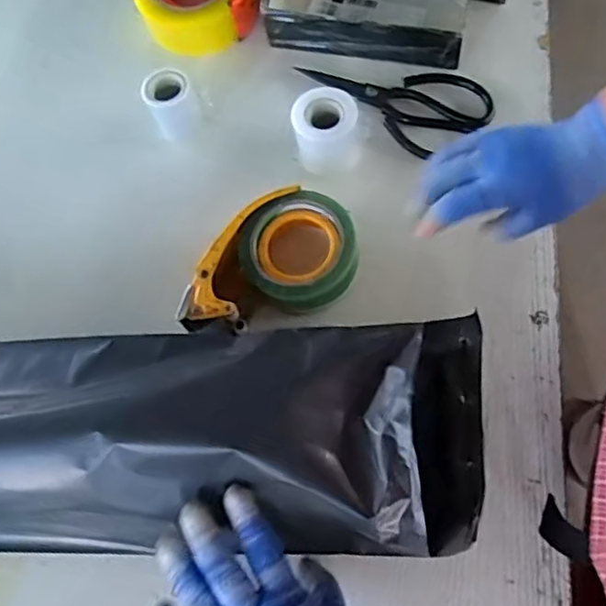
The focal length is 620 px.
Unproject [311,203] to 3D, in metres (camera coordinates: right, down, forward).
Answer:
(0.009, -0.090, 0.551)

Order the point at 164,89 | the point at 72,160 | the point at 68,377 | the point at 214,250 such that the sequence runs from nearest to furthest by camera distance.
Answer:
the point at 68,377 → the point at 214,250 → the point at 164,89 → the point at 72,160

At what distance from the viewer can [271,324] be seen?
0.564 meters

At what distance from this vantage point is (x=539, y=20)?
638mm

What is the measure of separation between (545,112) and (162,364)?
0.463m

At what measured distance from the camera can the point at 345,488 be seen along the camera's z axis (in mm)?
430

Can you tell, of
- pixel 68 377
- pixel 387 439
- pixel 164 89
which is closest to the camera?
pixel 387 439

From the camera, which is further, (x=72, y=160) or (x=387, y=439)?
(x=72, y=160)

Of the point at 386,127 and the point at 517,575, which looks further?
the point at 386,127

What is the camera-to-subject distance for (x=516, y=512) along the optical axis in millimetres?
488

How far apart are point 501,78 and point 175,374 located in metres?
0.455

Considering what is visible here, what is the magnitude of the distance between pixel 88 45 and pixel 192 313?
1.229 ft

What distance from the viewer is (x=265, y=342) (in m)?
0.474

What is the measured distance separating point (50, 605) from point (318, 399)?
26.0cm

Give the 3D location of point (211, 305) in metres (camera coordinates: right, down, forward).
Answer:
(-0.072, 0.001, 0.515)

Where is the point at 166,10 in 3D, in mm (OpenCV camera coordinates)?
(-137, -300, 635)

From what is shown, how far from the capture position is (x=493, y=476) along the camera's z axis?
1.640ft

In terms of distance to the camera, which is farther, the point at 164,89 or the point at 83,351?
the point at 164,89

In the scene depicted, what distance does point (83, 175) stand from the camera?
0.694m

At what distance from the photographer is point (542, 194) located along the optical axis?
44.5cm

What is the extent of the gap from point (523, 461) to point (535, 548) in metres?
0.065

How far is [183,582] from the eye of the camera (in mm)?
430
